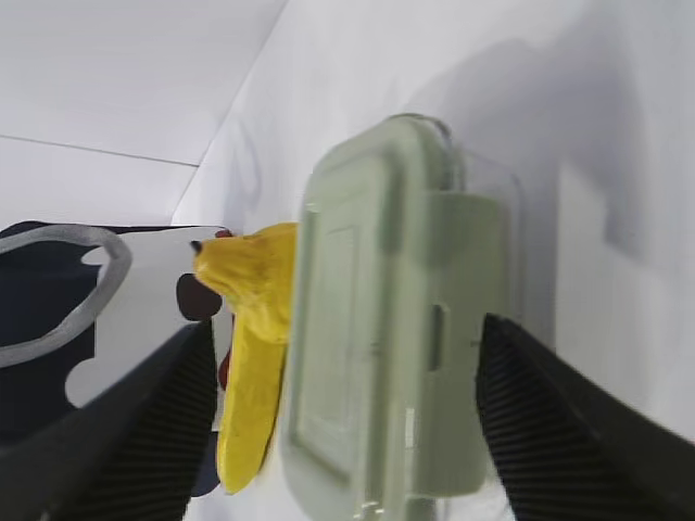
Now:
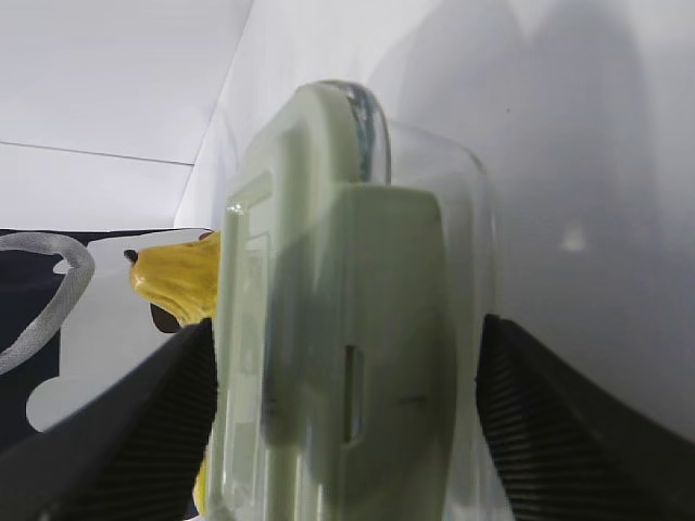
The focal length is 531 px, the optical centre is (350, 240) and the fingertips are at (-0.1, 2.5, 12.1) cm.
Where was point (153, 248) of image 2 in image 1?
[214, 240]
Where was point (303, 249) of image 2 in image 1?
[394, 238]
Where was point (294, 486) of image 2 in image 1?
[390, 404]
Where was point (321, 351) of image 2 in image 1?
[415, 308]
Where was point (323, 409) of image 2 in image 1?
[416, 348]
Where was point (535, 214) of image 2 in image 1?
[560, 219]
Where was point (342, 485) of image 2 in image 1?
[430, 401]
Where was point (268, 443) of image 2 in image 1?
[369, 374]
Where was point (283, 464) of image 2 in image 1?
[382, 388]
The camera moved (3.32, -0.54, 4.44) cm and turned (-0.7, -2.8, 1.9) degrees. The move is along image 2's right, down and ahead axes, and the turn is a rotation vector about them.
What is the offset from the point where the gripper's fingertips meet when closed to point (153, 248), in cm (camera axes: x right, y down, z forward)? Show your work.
In image 1: (214, 240)
Lens distortion: small
Corrected for the turn = (214, 240) rotated by (0.7, 2.8, -1.9) degrees = (241, 238)
Parallax in x = 241 - 153 = 88 px
Pixels from centre = 241 - 350 = -109 px
Depth = (focal length * move right - pixels from centre * move ahead) / parallax = (531 * 3.32 - (-109) * 4.44) / 88 = (1762.92 - (-483.96)) / 88 = 2246.88 / 88 = 25.5 cm
Right of the camera = (x - centre x) * depth / focal length = (153 - 350) * 25.5 / 531 = -9.5 cm
Down from the camera = (y - centre y) * depth / focal length = (248 - 240) * 25.5 / 531 = 0.4 cm
From the fingertips = (right, down, depth) - fingertips = (-9.5, 0.4, 25.5) - (-0.1, 2.5, 12.1) = (-9.4, -2.1, 13.4) cm
Between the fingers? no
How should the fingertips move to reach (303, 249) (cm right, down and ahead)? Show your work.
In image 1: (394, 238)
Lens distortion: small
Corrected for the turn = (394, 238) rotated by (0.7, 2.8, -1.9) degrees = (420, 230)
Parallax in x = 420 - 303 = 117 px
Pixels from centre = 420 - 350 = 70 px
Depth = (focal length * move right - pixels from centre * move ahead) / parallax = (531 * 3.32 - 70 * 4.44) / 117 = (1762.92 - 310.8) / 117 = 1452.12 / 117 = 12.4 cm
Right of the camera = (x - centre x) * depth / focal length = (303 - 350) * 12.4 / 531 = -1.1 cm
Down from the camera = (y - centre y) * depth / focal length = (249 - 240) * 12.4 / 531 = 0.2 cm
From the fingertips = (right, down, depth) - fingertips = (-1.1, 0.2, 12.4) - (-0.1, 2.5, 12.1) = (-1.0, -2.3, 0.3) cm
Between the fingers? no
